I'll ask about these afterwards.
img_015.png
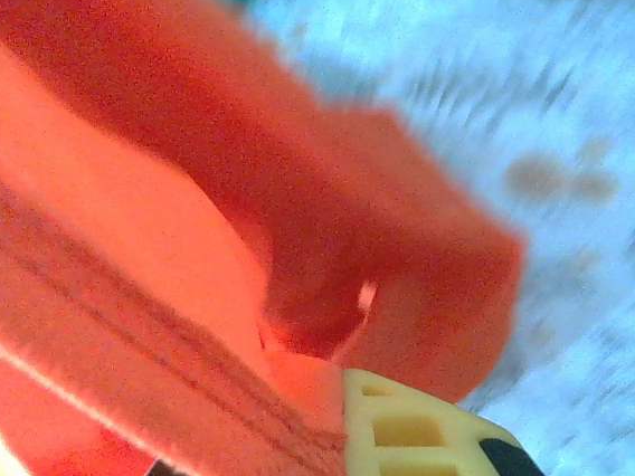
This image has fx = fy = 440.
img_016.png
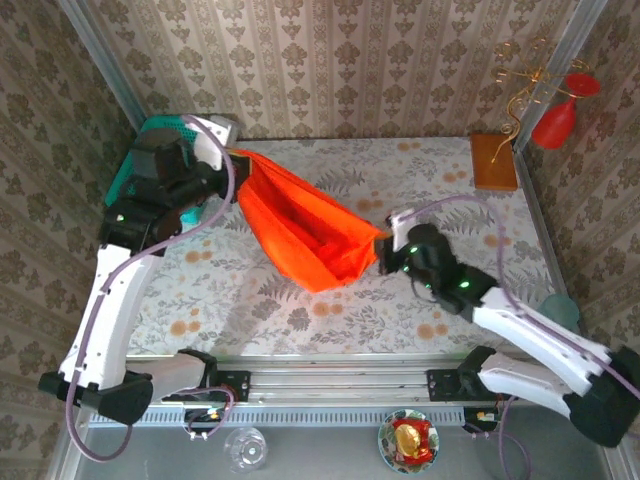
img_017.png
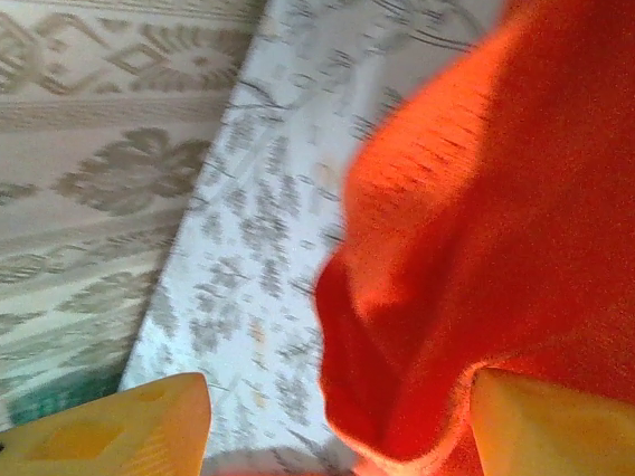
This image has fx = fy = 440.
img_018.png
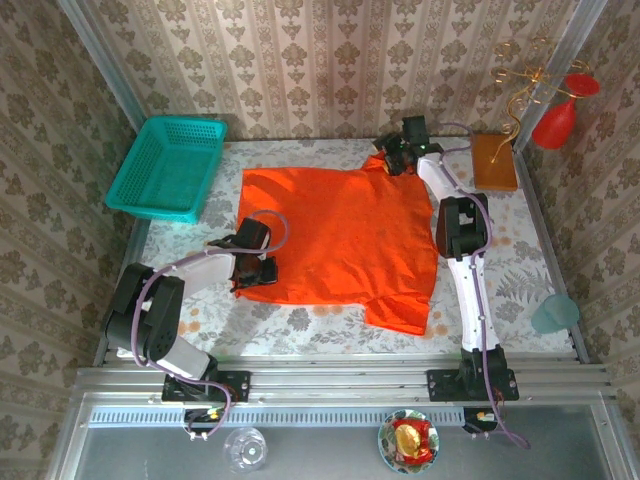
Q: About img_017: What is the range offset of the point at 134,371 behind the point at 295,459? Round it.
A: 22 centimeters more distance.
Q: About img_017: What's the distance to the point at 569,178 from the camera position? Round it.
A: Close to 8 centimeters.
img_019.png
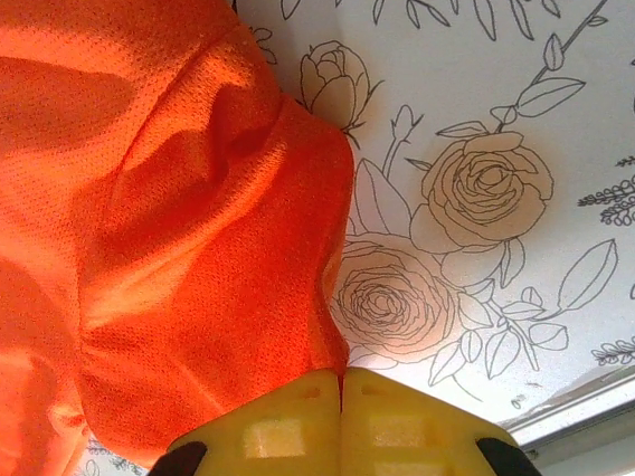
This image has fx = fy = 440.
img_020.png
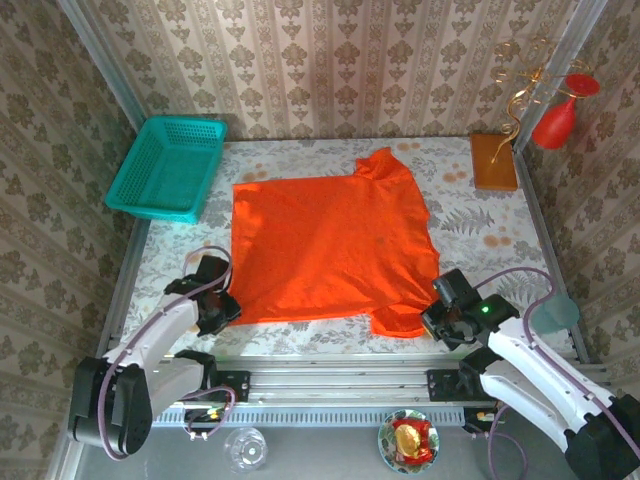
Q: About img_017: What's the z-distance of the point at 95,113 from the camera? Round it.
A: Close to 17 centimeters.
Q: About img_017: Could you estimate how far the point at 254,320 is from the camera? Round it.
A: 21 centimeters or so.
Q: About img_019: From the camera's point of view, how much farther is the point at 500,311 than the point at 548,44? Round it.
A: Around 3 centimeters deeper.
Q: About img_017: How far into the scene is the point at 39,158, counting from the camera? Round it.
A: Close to 17 centimeters.
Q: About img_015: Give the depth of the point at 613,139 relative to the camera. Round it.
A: The depth is 34 centimeters.
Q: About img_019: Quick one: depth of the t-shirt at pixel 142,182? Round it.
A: About 11 centimeters.
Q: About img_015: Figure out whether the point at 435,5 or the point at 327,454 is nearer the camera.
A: The point at 327,454 sits closer.
